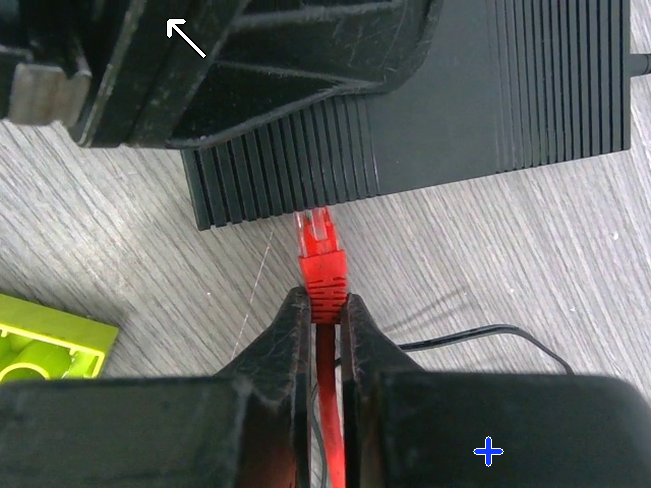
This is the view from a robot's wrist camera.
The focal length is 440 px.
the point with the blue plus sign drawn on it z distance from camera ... 1.2 inches.
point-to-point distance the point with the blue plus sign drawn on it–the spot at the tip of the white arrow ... 1.9 inches.
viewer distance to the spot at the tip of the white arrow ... 1.7 inches.
